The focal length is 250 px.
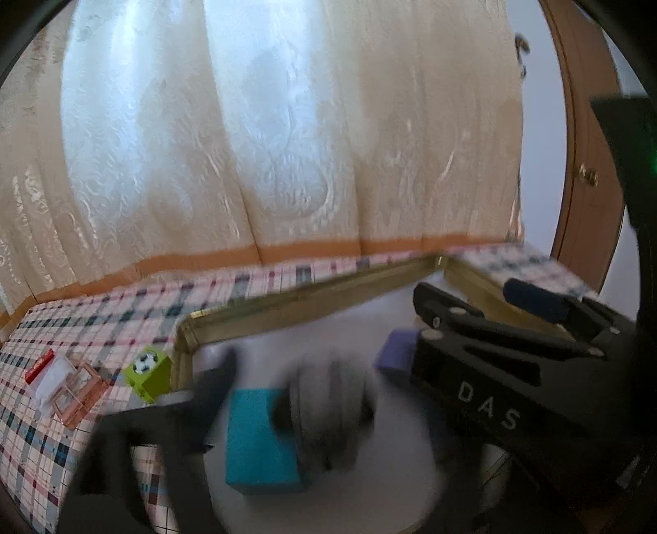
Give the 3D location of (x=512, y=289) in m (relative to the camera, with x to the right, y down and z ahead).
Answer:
(0.134, 0.006, 0.139)

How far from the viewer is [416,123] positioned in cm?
26.7

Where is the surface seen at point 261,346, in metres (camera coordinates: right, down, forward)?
(-0.053, 0.059, 0.214)

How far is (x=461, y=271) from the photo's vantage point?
25.0 cm

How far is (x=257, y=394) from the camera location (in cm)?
13.9

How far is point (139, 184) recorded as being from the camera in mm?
281

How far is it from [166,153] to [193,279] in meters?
0.186

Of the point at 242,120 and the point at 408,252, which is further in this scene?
the point at 408,252

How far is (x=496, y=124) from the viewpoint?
26.0 cm

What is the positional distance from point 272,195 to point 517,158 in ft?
1.360

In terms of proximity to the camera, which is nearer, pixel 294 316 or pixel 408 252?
pixel 294 316

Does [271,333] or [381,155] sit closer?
[271,333]

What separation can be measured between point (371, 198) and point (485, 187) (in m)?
0.199

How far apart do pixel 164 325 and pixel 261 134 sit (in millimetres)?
258

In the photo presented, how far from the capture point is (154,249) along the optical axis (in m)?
0.339

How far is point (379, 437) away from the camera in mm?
139

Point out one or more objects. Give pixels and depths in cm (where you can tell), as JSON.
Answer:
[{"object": "grey camouflage roll", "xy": [329, 407]}, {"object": "teal box", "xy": [255, 444], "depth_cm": 10.9}, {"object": "green soccer cube", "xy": [150, 372], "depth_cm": 15.8}, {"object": "small clear-and-pink case", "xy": [70, 390]}]

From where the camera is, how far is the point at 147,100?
0.209 metres
